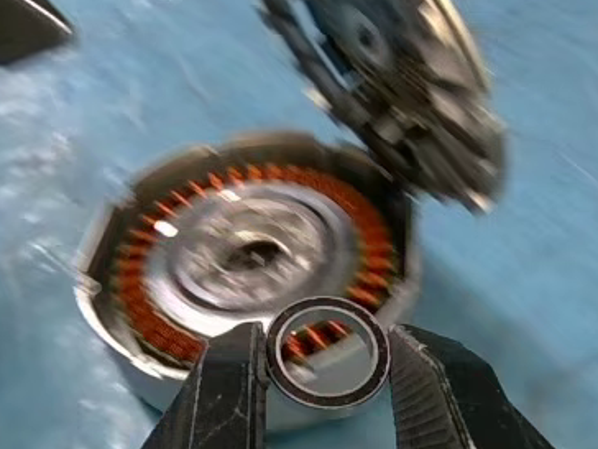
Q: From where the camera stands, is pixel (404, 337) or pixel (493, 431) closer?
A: pixel (493, 431)
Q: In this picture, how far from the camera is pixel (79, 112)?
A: 297 mm
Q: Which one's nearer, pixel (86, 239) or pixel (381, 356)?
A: pixel (381, 356)
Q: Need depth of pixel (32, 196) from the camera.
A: 256 mm
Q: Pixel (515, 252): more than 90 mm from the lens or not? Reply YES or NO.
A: YES
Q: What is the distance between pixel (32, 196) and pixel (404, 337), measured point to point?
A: 205 mm
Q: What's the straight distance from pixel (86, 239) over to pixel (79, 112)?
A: 87 mm
